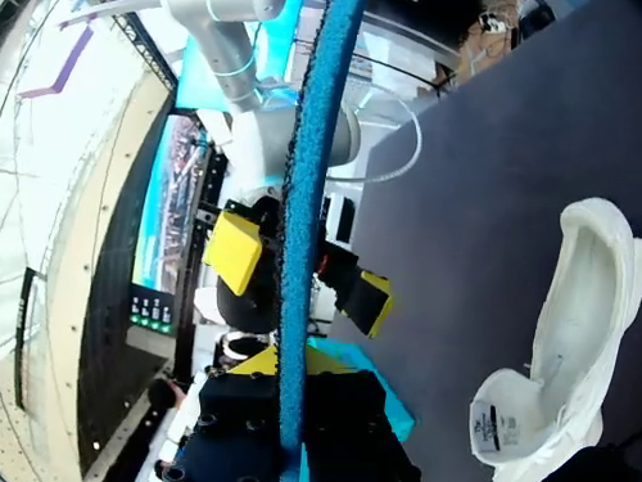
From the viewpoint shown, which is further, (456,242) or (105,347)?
(105,347)

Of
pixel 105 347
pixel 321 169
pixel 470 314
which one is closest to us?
pixel 321 169

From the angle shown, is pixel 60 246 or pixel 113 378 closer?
pixel 60 246

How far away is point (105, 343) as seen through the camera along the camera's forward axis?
4.745m

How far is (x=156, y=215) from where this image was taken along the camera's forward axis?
549.8 centimetres

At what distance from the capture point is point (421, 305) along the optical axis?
19.45 inches

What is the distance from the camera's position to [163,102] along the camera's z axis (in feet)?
16.504

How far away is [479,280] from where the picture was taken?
14.02 inches

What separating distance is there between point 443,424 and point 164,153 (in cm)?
683.4

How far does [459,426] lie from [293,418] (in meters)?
0.375

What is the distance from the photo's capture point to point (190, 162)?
560.6 centimetres

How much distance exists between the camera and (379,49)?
5.474ft

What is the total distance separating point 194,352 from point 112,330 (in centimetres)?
224.2

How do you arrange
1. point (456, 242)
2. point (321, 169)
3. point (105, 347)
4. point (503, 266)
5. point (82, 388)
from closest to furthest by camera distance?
1. point (321, 169)
2. point (503, 266)
3. point (456, 242)
4. point (82, 388)
5. point (105, 347)

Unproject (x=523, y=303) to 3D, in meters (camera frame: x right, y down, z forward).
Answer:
(0.255, 0.077, 0.263)

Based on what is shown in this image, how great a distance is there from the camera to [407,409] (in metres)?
0.418

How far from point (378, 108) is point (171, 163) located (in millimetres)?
5285

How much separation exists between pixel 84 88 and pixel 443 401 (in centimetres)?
561.4

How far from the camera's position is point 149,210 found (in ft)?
17.899

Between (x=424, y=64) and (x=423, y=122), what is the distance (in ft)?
4.939

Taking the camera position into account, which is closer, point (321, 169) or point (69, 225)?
point (321, 169)

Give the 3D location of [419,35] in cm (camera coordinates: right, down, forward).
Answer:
(71.5, -138.7, 137.3)

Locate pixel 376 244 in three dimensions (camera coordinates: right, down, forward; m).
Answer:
(0.164, 0.011, 0.784)
